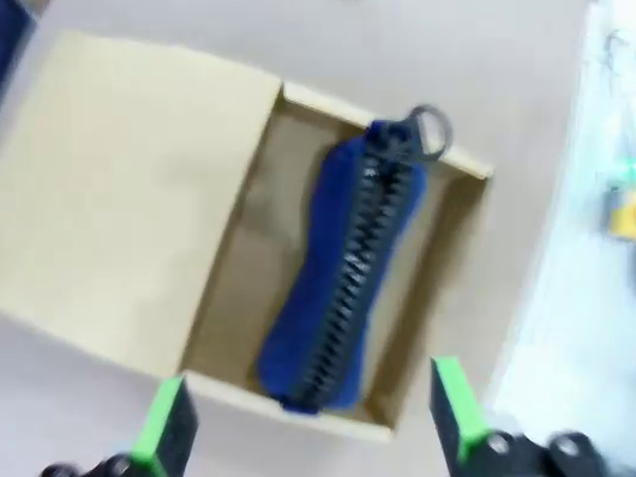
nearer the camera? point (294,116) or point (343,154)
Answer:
point (343,154)
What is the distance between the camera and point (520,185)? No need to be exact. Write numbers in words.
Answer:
four hundred thirty-three millimetres
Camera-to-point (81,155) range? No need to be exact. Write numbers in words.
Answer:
two hundred ninety-four millimetres
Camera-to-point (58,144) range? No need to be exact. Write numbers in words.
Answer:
two hundred ninety-three millimetres
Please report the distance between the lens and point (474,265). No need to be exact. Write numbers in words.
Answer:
four hundred twenty-six millimetres
